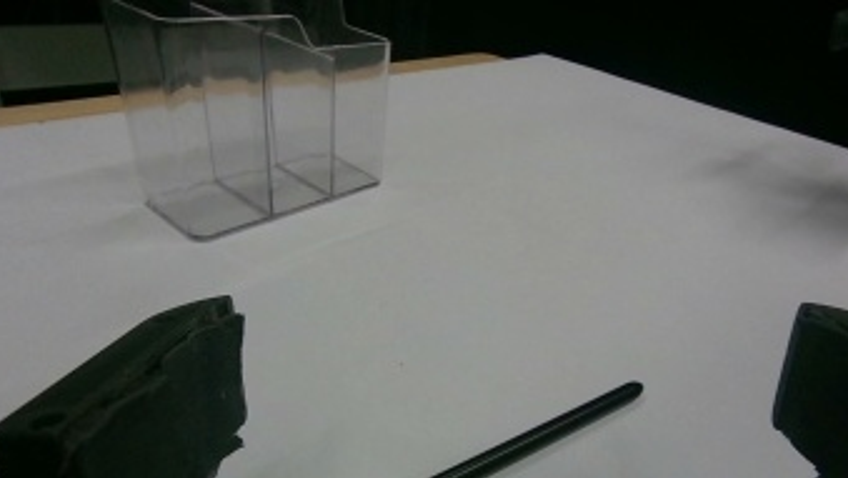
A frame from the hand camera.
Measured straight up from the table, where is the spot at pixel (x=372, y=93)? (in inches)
2.3 inches
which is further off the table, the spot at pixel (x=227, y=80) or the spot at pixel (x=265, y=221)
The spot at pixel (x=227, y=80)
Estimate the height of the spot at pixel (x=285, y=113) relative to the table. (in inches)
2.2 inches
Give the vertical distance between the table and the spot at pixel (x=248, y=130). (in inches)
2.0 inches
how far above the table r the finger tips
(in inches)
3.3 inches
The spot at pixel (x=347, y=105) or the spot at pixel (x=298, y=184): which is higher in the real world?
The spot at pixel (x=347, y=105)
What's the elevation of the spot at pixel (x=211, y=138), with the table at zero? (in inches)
1.9 inches
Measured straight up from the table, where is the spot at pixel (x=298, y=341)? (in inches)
0.0 inches
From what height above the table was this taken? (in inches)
6.0 inches
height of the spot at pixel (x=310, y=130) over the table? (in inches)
1.7 inches
